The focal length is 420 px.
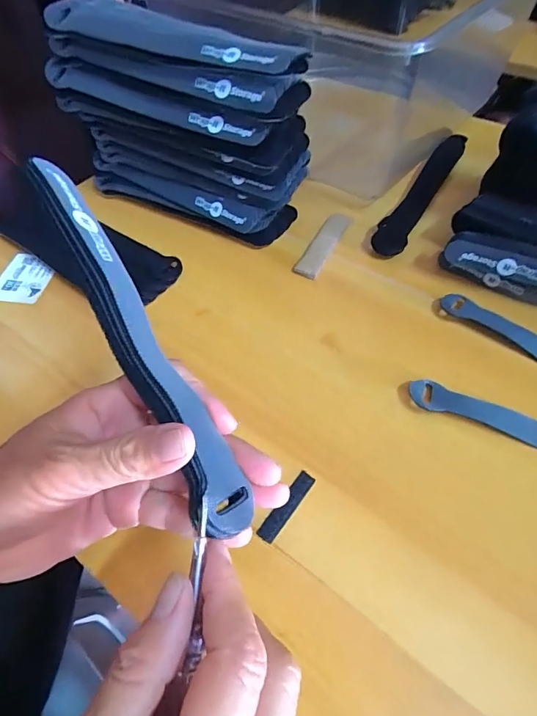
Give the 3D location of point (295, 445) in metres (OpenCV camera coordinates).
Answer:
(0.018, 0.058, 0.274)

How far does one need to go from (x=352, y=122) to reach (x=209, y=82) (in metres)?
0.252

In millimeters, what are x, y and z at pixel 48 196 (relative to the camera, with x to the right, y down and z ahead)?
(-101, -74, 191)

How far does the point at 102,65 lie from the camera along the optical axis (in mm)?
334

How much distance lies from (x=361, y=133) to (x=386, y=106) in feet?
0.152

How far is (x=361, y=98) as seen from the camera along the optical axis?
529 mm

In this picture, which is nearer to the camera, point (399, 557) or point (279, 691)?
point (279, 691)

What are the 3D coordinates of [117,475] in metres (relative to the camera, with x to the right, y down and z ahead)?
(-0.061, 0.047, 0.167)

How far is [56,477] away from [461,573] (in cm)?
21.3

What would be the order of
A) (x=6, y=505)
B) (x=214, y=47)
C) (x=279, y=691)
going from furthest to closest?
(x=214, y=47)
(x=6, y=505)
(x=279, y=691)

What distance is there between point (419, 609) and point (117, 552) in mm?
171

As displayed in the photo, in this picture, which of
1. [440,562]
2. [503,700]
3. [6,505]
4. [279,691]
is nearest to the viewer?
[279,691]

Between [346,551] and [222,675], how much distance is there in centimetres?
12.6

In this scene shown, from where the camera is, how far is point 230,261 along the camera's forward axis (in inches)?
14.88

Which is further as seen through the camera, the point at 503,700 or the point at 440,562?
the point at 440,562

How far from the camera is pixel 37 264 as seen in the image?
0.390 metres

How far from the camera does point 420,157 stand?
1.435 ft

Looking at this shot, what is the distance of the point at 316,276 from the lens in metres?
0.358

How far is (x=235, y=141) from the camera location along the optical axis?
318 mm

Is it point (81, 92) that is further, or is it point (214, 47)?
point (81, 92)

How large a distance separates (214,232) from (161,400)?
0.860 ft

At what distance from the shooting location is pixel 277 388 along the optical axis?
0.991 ft

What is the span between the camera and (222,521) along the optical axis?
0.169m
